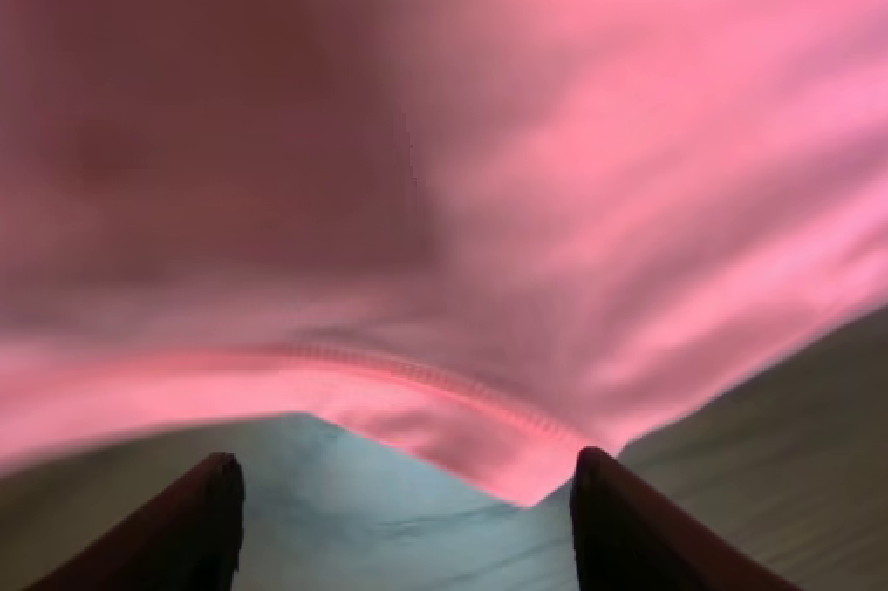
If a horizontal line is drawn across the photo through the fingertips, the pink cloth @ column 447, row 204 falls above it.
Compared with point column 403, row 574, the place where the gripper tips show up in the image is higher.
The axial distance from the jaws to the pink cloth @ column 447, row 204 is 7 centimeters.
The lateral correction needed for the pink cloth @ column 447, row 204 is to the right.
